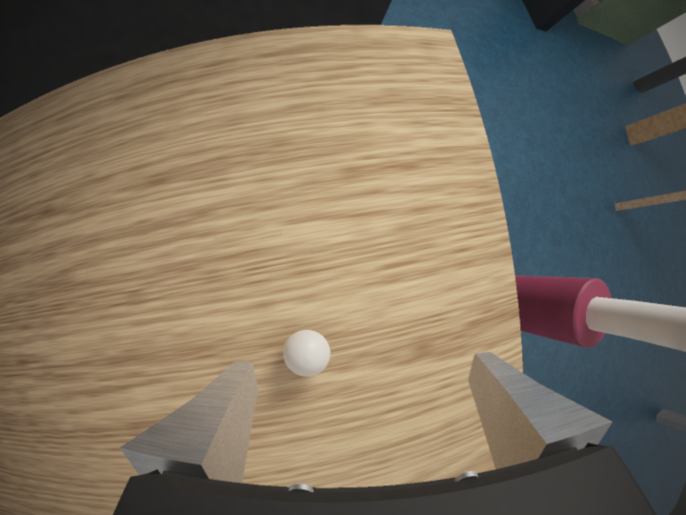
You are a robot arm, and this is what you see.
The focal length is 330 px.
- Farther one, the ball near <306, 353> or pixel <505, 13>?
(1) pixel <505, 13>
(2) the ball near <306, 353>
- (1) pixel <505, 13>
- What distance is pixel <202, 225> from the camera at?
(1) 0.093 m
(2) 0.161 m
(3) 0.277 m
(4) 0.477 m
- (3) 0.277 m
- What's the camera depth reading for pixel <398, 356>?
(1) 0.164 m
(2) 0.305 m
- (2) 0.305 m
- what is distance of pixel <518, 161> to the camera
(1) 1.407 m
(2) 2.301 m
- (1) 1.407 m
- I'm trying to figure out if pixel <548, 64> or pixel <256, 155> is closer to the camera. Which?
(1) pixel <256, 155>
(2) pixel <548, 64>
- (1) pixel <256, 155>
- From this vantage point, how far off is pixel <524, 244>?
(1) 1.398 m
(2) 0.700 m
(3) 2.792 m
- (1) 1.398 m
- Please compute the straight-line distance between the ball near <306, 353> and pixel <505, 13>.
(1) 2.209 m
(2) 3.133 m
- (1) 2.209 m
